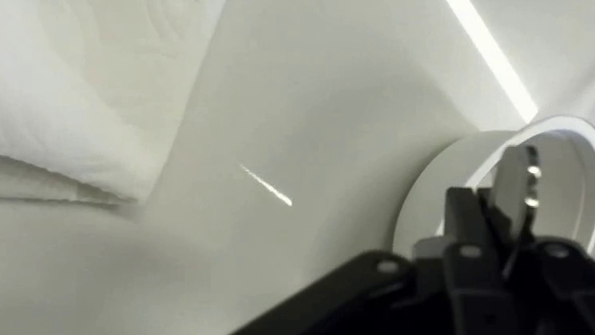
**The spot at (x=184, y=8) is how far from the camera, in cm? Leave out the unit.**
19.8

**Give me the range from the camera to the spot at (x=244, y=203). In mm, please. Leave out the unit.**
260

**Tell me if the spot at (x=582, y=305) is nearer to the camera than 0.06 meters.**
no

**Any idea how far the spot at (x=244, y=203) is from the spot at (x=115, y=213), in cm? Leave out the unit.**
5.4

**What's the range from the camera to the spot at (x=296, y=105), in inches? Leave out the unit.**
10.1

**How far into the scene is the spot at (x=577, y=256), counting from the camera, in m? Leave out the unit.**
0.121

